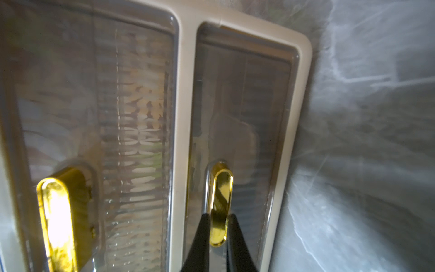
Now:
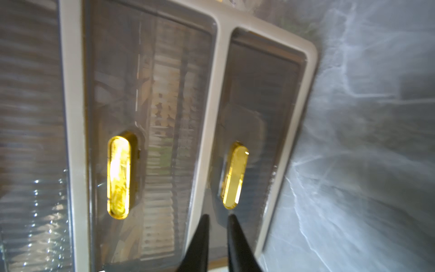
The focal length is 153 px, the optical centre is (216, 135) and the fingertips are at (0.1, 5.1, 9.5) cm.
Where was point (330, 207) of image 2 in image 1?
[324, 206]
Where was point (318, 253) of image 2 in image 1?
[314, 256]
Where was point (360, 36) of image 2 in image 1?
[348, 12]
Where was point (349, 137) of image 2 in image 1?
[342, 128]
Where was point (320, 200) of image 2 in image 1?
[313, 198]
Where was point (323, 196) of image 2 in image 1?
[316, 194]
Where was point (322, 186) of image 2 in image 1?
[315, 184]
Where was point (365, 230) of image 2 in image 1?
[363, 231]
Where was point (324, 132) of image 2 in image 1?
[315, 124]
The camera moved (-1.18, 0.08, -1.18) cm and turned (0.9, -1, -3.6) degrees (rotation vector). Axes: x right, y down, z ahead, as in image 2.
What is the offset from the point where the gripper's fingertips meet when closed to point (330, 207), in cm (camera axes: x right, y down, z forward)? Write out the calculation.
Same point in image 1: (324, 206)
Lens distortion: small
Without the rotation = (324, 206) rotated by (-0.9, 1, 3.6) degrees = (324, 217)
Parallax in y = 217 - 207 = 10 px
Pixels from centre = 217 - 135 = 82 px
Depth = (focal length × move down - pixels from centre × move ahead) / parallax = (153 × 0.08 - 82 × (-1.18)) / 10 = (12.24 - (-96.76)) / 10 = 109 / 10 = 10.9 cm
Right of the camera ≈ 8.2 cm
Down from the camera ≈ 4.8 cm
From the fingertips = (right, down, depth) - fingertips = (8.2, 4.8, 10.9) - (0.1, 5.1, 9.5) = (8.1, -0.3, 1.4) cm
If I closed now, would that point be between the fingertips? no
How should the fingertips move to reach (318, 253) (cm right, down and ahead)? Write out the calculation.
Same point in image 1: (314, 256)
Lens distortion: small
Without the rotation = (314, 256) rotated by (-0.9, 1, 3.6) degrees = (311, 268)
Parallax in y = 268 - 253 = 15 px
Pixels from centre = 268 - 135 = 133 px
Depth = (focal length × move down - pixels from centre × move ahead) / parallax = (153 × 0.08 - 133 × (-1.18)) / 15 = (12.24 - (-156.94)) / 15 = 169.18 / 15 = 11.3 cm
Right of the camera ≈ 7.6 cm
Down from the camera ≈ 8.1 cm
From the fingertips = (right, down, depth) - fingertips = (7.6, 8.1, 11.3) - (0.1, 5.1, 9.5) = (7.5, 3.0, 1.8) cm
If I closed now, would that point be between the fingertips? no
